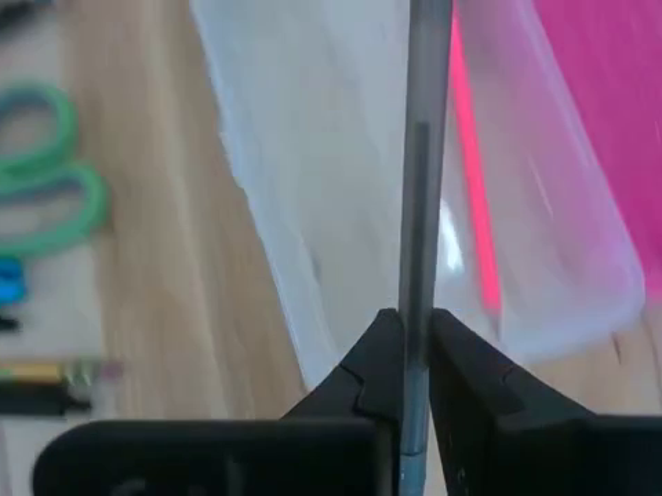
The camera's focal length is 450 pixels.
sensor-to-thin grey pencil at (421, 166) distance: 9.8 centimeters
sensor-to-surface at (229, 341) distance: 19.5 centimeters
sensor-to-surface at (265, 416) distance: 19.0 centimeters
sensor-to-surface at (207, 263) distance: 20.0 centimeters
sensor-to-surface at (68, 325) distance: 19.6 centimeters
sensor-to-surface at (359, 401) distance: 6.3 centimeters
